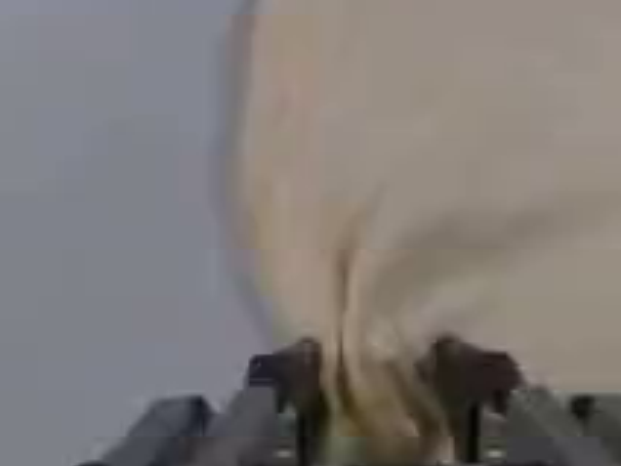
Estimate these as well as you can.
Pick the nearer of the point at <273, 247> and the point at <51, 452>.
the point at <51, 452>

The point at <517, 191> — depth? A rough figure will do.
264 mm

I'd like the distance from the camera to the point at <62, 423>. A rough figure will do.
215 mm

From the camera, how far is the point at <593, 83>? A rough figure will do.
293 mm

